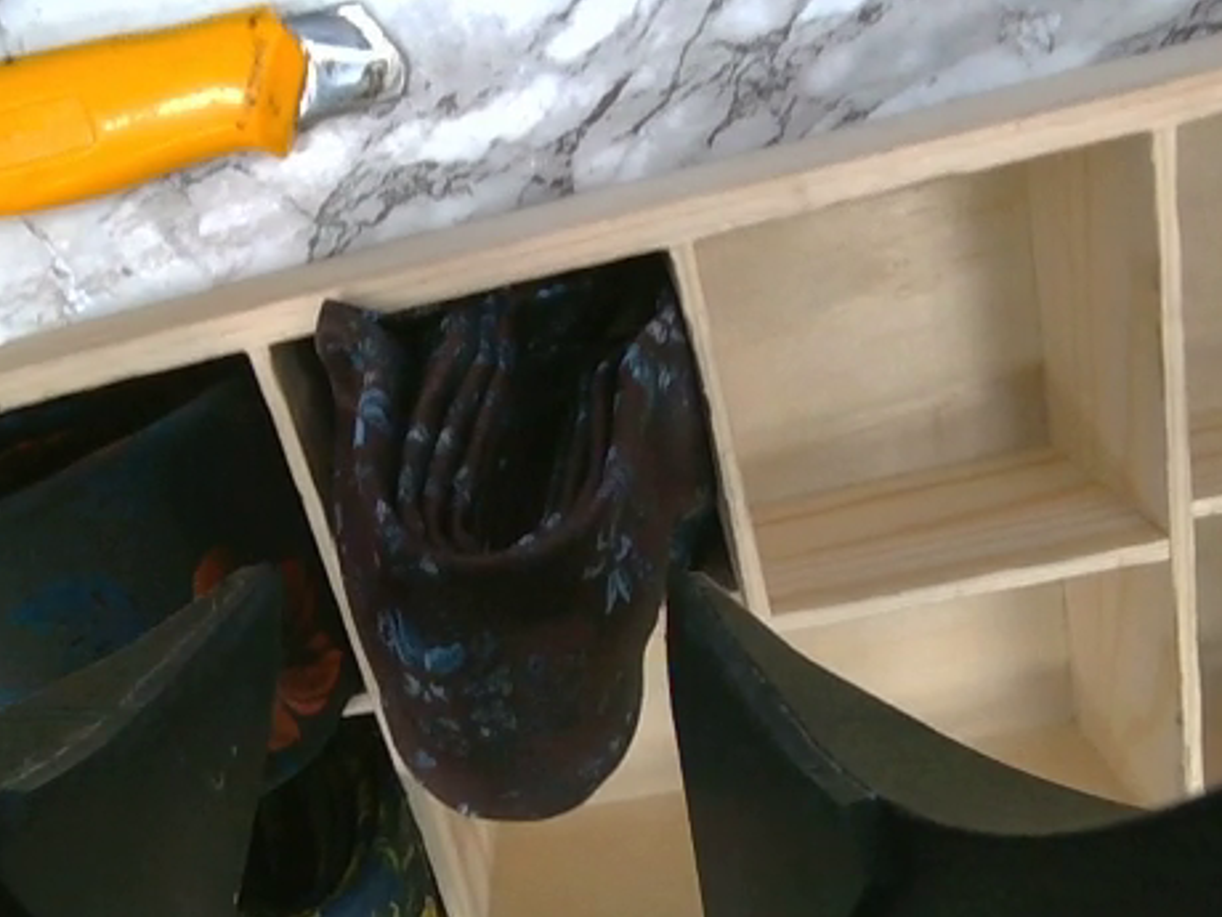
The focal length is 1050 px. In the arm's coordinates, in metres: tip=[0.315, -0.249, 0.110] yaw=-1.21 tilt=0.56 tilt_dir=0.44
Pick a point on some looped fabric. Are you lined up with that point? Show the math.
Looped fabric: pixel (519, 442)
Going straight down, the gripper lands at: (472, 589)
Offset right in the picture: about 0.006 m
Offset up in the picture: about 0.015 m
Picture right, in the arm's axes = (cos(yaw), sin(yaw)) = (cos(-1.21), sin(-1.21)) = (0.353, -0.936)
Picture up, in the arm's axes = (-sin(yaw), cos(yaw)) = (0.936, 0.353)
Move = offset right * picture right + offset up * picture up = 0.006 * (0.353, -0.936) + 0.015 * (0.936, 0.353) = (0.016, 0.000) m
Target = tip + move = (0.315, -0.249) + (0.016, 0.000) = (0.331, -0.249) m
Distance to move = sqrt(0.016^2 + 0.000^2) = 0.016 m
Lined up (within 0.02 m)? 0.016 < 0.02, so yes
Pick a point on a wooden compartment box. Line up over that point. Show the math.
Wooden compartment box: pixel (1026, 341)
Going straight down, the gripper lands at: (472, 589)
Offset right in the picture: about 0.113 m
Offset up in the picture: about 0.019 m
Picture right, in the arm's axes = (cos(yaw), sin(yaw)) = (cos(-1.21), sin(-1.21)) = (0.353, -0.936)
Picture up, in the arm's axes = (-sin(yaw), cos(yaw)) = (0.936, 0.353)
Move = offset right * picture right + offset up * picture up = 0.113 * (0.353, -0.936) + 0.019 * (0.936, 0.353) = (0.058, -0.099) m
Target = tip + move = (0.315, -0.249) + (0.058, -0.099) = (0.373, -0.348) m
Distance to move = sqrt(0.058^2 + (-0.099)^2) = 0.115 m
Already lined up (within 0.02 m)? 0.115 >= 0.02, so no
